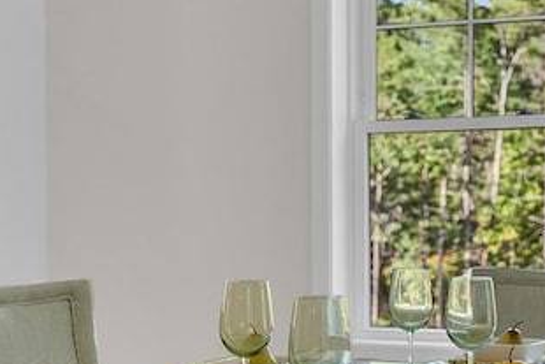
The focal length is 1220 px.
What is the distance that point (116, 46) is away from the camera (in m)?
4.33

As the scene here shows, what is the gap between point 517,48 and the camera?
150 inches

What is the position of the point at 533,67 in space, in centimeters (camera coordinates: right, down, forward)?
(81, -36, 379)

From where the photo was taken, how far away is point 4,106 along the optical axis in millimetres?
4295

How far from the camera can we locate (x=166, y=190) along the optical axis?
4.22m

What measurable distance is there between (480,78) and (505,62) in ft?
0.31

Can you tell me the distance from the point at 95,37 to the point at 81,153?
0.41 m

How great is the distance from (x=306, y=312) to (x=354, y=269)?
97.7 inches

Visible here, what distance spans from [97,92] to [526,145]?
5.00ft

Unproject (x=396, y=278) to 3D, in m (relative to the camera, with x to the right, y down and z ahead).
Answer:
(0.23, 0.18, 2.23)

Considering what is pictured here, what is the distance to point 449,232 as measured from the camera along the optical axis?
12.9ft

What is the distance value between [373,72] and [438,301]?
780mm

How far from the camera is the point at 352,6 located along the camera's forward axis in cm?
405

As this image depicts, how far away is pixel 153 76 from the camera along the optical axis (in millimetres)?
4254

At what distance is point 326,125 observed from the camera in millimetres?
3938

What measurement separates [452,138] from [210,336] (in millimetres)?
1054

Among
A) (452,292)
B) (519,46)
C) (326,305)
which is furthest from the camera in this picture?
(519,46)

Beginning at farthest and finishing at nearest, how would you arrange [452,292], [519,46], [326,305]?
[519,46] > [452,292] > [326,305]

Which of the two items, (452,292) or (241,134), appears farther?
(241,134)

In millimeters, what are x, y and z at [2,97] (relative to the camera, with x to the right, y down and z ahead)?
(-921, -287, 4289)

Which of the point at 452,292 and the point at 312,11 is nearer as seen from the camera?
the point at 452,292

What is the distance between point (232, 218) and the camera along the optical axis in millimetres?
4105
